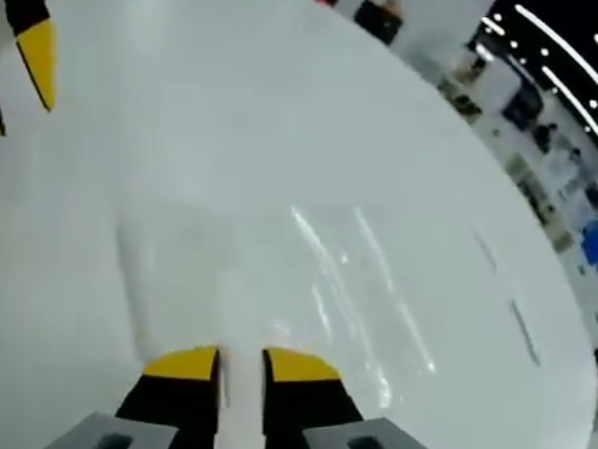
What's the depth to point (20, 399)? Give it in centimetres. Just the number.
7.8

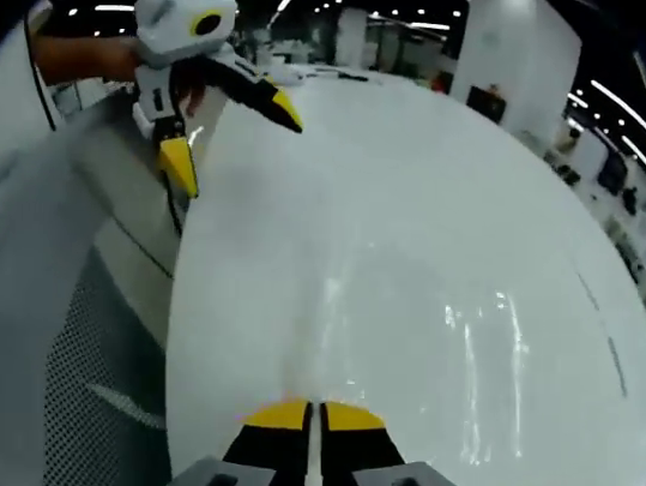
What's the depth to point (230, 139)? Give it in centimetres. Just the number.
37.2

